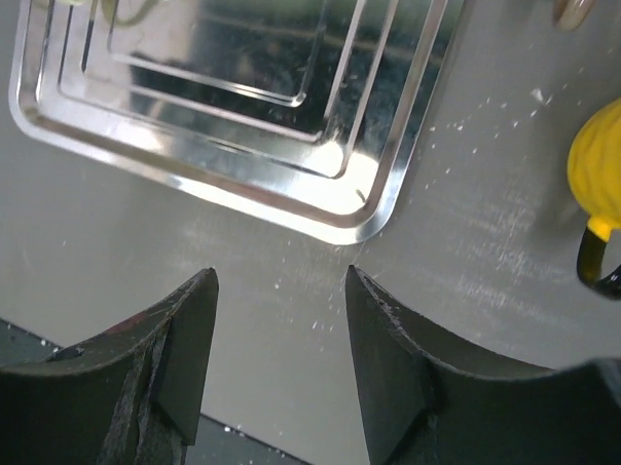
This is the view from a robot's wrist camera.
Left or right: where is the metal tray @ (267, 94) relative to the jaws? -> left
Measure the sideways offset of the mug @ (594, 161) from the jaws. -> right: 16.1 cm
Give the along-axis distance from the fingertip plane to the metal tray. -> 18.5 cm
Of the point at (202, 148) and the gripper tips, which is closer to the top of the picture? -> the point at (202, 148)
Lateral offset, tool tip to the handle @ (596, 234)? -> right: 17.9 cm
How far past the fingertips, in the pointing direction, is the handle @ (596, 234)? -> 6.1 cm
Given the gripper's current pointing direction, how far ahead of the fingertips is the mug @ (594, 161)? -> 7.5 cm
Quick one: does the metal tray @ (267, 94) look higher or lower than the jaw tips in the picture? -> higher
